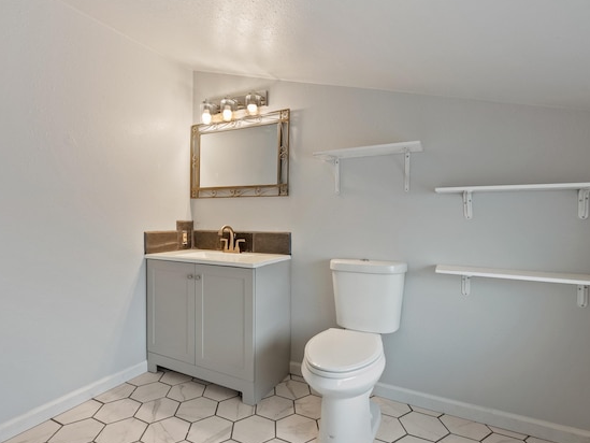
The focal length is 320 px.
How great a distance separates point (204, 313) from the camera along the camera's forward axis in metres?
1.97

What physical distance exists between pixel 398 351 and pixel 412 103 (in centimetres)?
143

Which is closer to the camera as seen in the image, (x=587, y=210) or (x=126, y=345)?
(x=587, y=210)

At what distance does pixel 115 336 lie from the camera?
2.01 m

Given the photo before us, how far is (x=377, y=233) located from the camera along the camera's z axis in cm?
194

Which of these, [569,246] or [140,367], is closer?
[569,246]

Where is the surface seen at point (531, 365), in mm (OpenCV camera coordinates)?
(1170, 711, 1628)

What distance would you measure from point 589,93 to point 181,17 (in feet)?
6.22

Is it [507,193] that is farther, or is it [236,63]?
[236,63]

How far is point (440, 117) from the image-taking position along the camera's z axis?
179cm

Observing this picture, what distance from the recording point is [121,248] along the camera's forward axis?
6.72 ft

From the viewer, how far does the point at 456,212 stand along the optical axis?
175 centimetres

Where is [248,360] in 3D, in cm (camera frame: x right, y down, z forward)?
(-26, 79, 183)

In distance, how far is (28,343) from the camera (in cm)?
158

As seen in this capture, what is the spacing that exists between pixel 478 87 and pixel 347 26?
726 mm

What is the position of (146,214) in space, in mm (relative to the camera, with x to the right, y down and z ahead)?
(-1031, -48, 2217)

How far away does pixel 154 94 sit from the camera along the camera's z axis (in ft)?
7.40

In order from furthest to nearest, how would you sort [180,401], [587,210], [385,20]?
[180,401]
[587,210]
[385,20]

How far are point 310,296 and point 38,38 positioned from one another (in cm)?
206

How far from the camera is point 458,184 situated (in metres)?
1.75

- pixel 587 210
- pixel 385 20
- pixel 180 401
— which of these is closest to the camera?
pixel 385 20

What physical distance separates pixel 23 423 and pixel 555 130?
9.67 feet

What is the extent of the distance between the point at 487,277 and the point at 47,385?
237 centimetres
